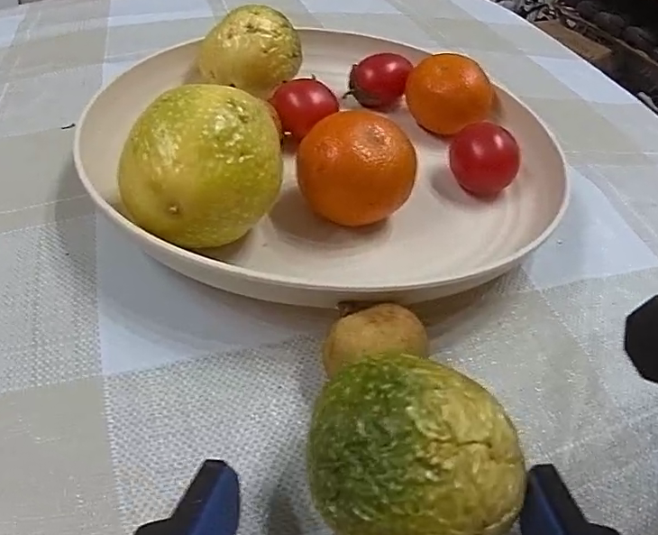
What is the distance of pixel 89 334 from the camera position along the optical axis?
0.526 feet

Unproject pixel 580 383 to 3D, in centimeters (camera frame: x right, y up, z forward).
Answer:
(8.2, -3.7, 16.5)

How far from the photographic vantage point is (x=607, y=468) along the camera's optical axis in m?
0.142

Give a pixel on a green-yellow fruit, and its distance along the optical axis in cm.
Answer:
[417,465], 9.5 cm

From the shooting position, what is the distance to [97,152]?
0.198 meters

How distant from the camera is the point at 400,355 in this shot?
0.383ft

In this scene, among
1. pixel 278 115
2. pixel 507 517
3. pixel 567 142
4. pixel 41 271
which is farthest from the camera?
pixel 567 142

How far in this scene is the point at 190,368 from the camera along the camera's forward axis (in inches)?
6.12

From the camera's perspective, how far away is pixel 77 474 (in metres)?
0.127

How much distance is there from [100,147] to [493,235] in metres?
0.156

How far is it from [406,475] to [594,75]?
401 millimetres

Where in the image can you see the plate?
(447, 267)

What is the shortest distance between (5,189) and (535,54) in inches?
14.82

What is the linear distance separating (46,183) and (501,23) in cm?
40.0

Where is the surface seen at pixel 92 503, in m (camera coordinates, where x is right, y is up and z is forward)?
(-0.061, -0.057, 0.122)

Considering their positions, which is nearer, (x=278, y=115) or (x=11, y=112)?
(x=278, y=115)

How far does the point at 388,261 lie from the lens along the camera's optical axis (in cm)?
19.2

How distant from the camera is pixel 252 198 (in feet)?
0.536

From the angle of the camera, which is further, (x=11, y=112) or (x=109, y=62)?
(x=109, y=62)
